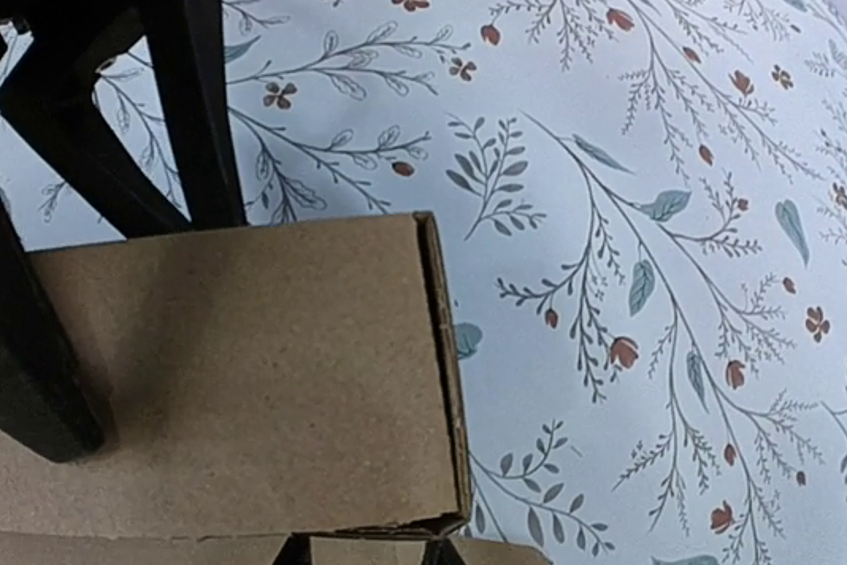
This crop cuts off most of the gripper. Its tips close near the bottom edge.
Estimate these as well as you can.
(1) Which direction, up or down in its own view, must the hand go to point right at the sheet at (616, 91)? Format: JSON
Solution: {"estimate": "up"}
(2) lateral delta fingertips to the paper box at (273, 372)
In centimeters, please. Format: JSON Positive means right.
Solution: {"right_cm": -1.4}
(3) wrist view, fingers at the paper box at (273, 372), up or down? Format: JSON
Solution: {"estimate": "up"}
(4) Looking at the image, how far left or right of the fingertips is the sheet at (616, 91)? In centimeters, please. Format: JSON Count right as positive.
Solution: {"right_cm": 11.3}
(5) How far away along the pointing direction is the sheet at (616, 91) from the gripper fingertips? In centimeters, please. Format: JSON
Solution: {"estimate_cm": 16.3}
